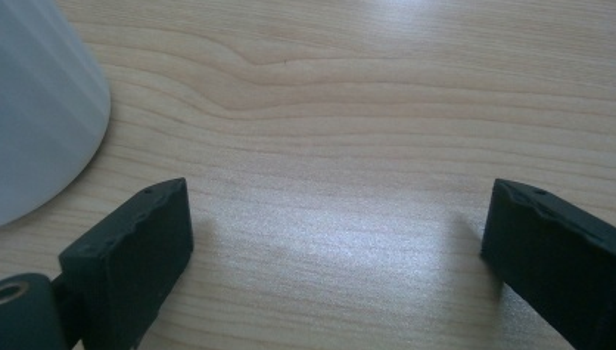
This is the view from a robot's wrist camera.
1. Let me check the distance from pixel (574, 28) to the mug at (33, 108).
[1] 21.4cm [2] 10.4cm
[1]
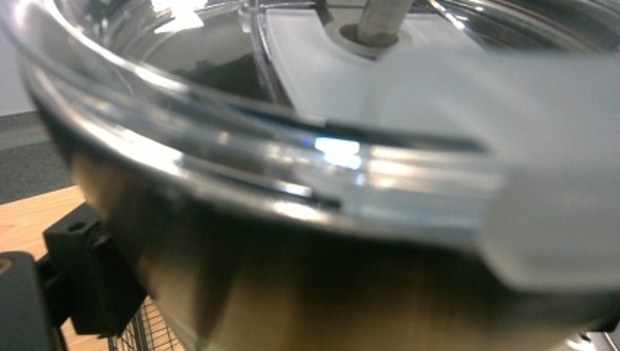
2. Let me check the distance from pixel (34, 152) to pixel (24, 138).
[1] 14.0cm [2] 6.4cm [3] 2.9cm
[1]
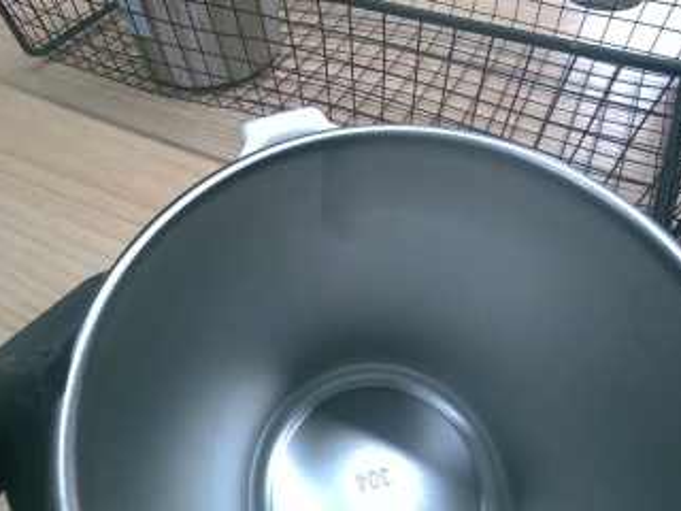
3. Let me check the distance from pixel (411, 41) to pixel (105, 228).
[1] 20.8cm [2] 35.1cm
[1]
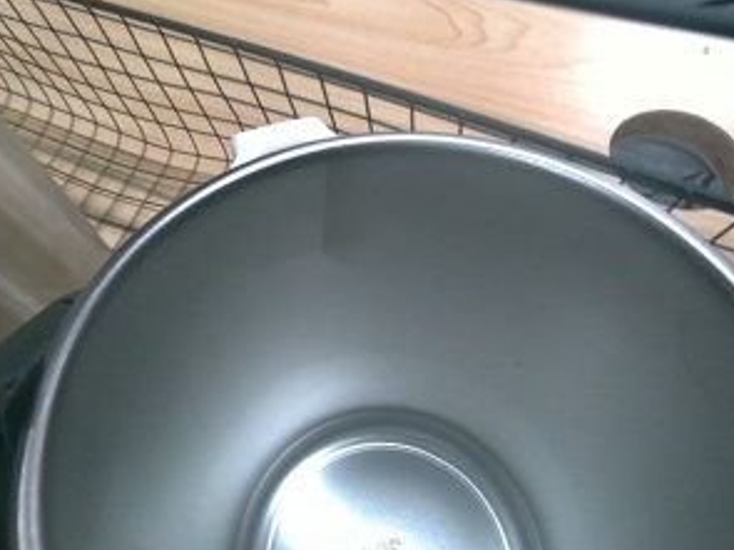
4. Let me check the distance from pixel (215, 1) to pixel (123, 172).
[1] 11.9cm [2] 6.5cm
[1]
